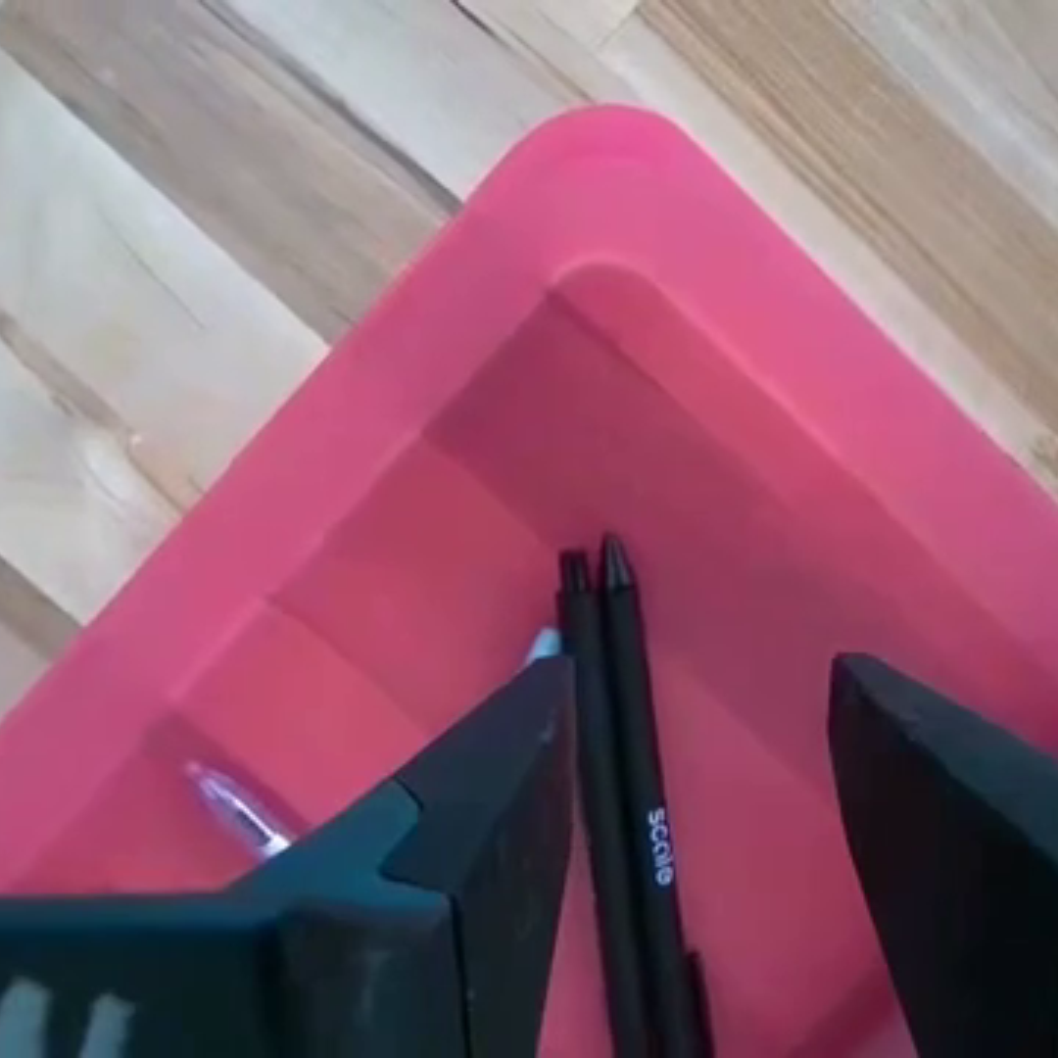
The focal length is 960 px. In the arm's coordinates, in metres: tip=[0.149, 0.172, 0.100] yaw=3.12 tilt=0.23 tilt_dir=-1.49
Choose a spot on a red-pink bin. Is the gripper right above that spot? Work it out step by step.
Red-pink bin: at (903, 636)
Where the gripper would land: (682, 550)
Error right in the image ≈ 0.052 m
Error up in the image ≈ -0.020 m
Image right, in the arm's axes = (cos(yaw), sin(yaw)) = (cos(3.12), sin(3.12)) = (-1.000, 0.022)
Image up, in the arm's axes = (-sin(yaw), cos(yaw)) = (-0.022, -1.000)
Move = error right × image right + error up × image up = 0.052 × (-1.000, 0.022) + (-0.020) × (-0.022, -1.000) = (-0.052, 0.021) m
Goal = tip + move = (0.149, 0.172) + (-0.052, 0.021) = (0.097, 0.193) m
Length of the move = √((-0.052)² + 0.021²) = 0.056 m
Lined up (within 0.02 m)? 0.056 ≥ 0.02, so no
